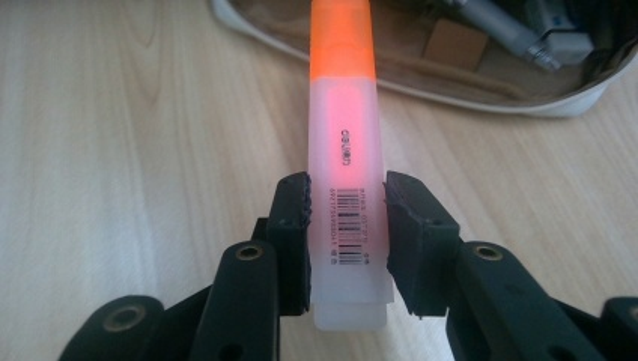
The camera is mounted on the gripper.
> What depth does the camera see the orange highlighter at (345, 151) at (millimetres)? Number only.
90
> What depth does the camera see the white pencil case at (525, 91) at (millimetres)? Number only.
153
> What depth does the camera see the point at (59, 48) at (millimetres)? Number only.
186
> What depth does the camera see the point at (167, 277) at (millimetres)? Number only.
135
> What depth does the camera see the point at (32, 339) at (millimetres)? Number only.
127
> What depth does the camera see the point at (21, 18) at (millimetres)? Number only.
197
